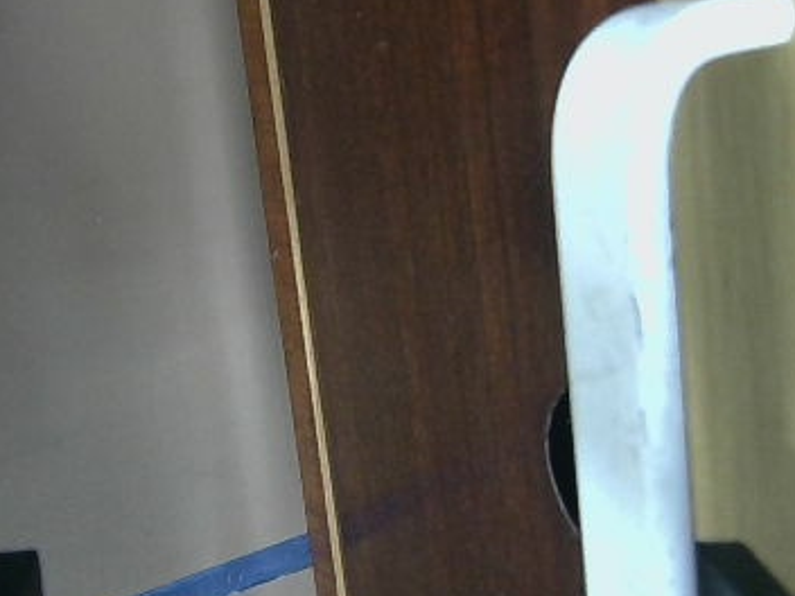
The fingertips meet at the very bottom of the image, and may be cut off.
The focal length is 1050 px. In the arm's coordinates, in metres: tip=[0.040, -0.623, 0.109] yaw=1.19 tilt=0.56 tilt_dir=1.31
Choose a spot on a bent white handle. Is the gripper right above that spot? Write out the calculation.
Bent white handle: pixel (624, 326)
Going straight down, the gripper lands at: (77, 412)
Offset right in the image ≈ 0.011 m
Offset up in the image ≈ 0.042 m
Image right, in the arm's axes = (cos(yaw), sin(yaw)) = (cos(1.19), sin(1.19)) = (0.372, 0.928)
Image up, in the arm's axes = (-sin(yaw), cos(yaw)) = (-0.928, 0.372)
Move = offset right * image right + offset up * image up = 0.011 * (0.372, 0.928) + 0.042 * (-0.928, 0.372) = (-0.035, 0.026) m
Target = tip + move = (0.040, -0.623) + (-0.035, 0.026) = (0.005, -0.597) m
Distance to move = sqrt((-0.035)^2 + 0.026^2) = 0.044 m
Lined up (within 0.02 m)? 0.044 >= 0.02, so no
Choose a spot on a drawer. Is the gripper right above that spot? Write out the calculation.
Drawer: pixel (446, 100)
Going straight down, the gripper lands at: (77, 412)
Offset right in the image ≈ 0.046 m
Offset up in the image ≈ 0.073 m
Image right, in the arm's axes = (cos(yaw), sin(yaw)) = (cos(1.19), sin(1.19)) = (0.372, 0.928)
Image up, in the arm's axes = (-sin(yaw), cos(yaw)) = (-0.928, 0.372)
Move = offset right * image right + offset up * image up = 0.046 * (0.372, 0.928) + 0.073 * (-0.928, 0.372) = (-0.051, 0.070) m
Target = tip + move = (0.040, -0.623) + (-0.051, 0.070) = (-0.011, -0.553) m
Distance to move = sqrt((-0.051)^2 + 0.070^2) = 0.087 m
Lined up (within 0.02 m)? 0.087 >= 0.02, so no
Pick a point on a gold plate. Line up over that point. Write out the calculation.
Gold plate: pixel (773, 211)
Going straight down, the gripper lands at: (77, 412)
Offset right in the image ≈ 0.039 m
Offset up in the image ≈ 0.056 m
Image right, in the arm's axes = (cos(yaw), sin(yaw)) = (cos(1.19), sin(1.19)) = (0.372, 0.928)
Image up, in the arm's axes = (-sin(yaw), cos(yaw)) = (-0.928, 0.372)
Move = offset right * image right + offset up * image up = 0.039 * (0.372, 0.928) + 0.056 * (-0.928, 0.372) = (-0.037, 0.057) m
Target = tip + move = (0.040, -0.623) + (-0.037, 0.057) = (0.003, -0.566) m
Distance to move = sqrt((-0.037)^2 + 0.057^2) = 0.068 m
Already lined up (within 0.02 m)? 0.068 >= 0.02, so no
